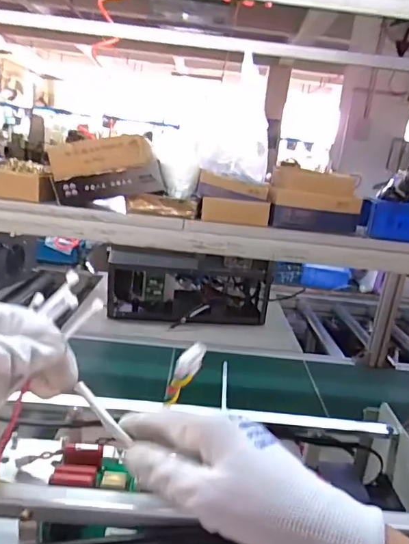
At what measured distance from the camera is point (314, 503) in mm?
242

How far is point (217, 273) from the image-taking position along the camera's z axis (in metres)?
1.495

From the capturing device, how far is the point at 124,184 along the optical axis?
86.0 centimetres

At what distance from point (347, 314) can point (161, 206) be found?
111.6 centimetres

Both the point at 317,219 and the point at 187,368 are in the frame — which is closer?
the point at 187,368

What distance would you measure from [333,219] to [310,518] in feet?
2.418

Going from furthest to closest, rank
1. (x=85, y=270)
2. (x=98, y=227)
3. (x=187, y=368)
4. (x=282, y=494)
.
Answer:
(x=85, y=270) → (x=98, y=227) → (x=187, y=368) → (x=282, y=494)

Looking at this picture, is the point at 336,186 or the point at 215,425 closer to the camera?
the point at 215,425

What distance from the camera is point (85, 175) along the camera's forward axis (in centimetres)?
85.4

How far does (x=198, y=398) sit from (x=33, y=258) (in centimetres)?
96.1

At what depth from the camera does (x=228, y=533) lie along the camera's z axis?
249 millimetres

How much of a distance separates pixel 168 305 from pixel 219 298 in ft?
0.591

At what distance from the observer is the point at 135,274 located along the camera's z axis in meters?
1.449

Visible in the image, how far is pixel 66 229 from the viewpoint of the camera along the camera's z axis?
0.876 metres

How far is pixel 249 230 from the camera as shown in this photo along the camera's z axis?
89.6 centimetres

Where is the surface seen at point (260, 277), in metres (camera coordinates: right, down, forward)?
(0.184, 0.020, 1.494)

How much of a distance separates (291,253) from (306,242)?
0.116 feet

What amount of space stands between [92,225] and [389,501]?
2.218 ft

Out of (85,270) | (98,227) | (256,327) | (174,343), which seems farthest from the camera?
(85,270)

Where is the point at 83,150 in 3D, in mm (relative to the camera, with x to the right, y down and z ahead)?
(-220, -221, 846)

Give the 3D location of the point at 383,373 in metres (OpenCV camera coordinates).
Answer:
(0.477, 0.271, 1.190)

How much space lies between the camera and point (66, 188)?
2.822 feet

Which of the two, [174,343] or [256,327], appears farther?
[256,327]
